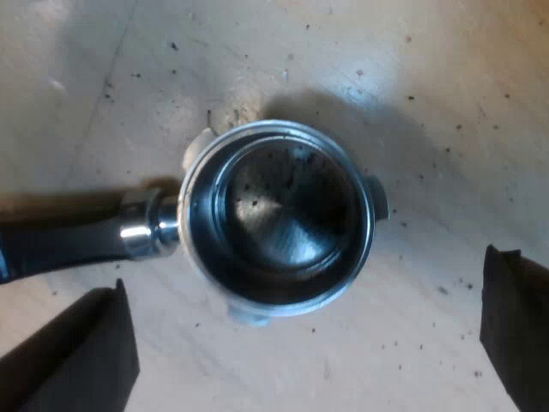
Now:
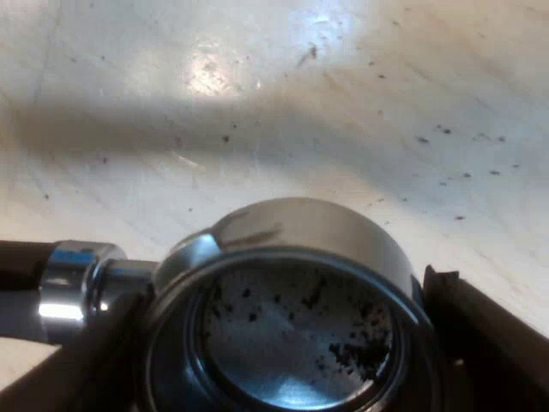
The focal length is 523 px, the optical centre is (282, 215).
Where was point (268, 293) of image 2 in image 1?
moved
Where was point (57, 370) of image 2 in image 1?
on the gripper
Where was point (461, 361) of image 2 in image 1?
on the gripper
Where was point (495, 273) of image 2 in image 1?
out of view
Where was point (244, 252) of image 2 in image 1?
moved
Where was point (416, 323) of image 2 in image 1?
on the gripper
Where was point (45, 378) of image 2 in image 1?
on the gripper
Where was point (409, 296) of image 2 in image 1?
on the gripper
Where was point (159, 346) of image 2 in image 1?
on the gripper
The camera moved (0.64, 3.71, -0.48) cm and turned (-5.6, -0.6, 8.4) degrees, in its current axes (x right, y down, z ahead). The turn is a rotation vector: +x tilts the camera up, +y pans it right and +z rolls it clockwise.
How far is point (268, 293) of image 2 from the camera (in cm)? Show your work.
Match in image 1: it moved, so can't triangulate
Depth ≈ 11.7 cm
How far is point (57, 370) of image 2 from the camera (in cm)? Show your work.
Match in image 1: it moves with the camera, so can't triangulate
Depth ≈ 7.6 cm
